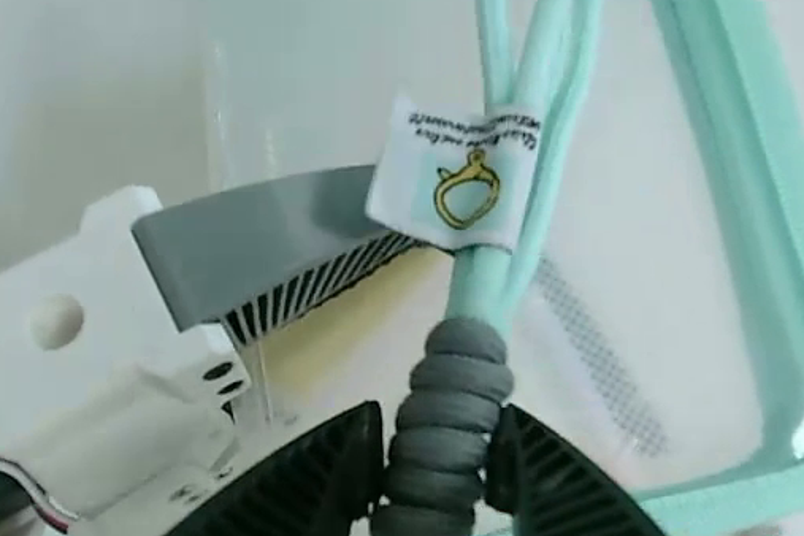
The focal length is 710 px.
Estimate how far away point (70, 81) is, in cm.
31.9
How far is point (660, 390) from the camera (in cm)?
30.3
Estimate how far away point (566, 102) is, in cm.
15.1
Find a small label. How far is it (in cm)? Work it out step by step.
Location: (454, 175)
Endpoints: (383, 156), (528, 190)
Apparent span = √((528 − 383)² + (190 − 156)²) = 149 px
Actual span ≈ 3.0 cm
Depth = focal length × actual span ÷ apparent span = 710 × 3.0 ÷ 149 = 14.3 cm
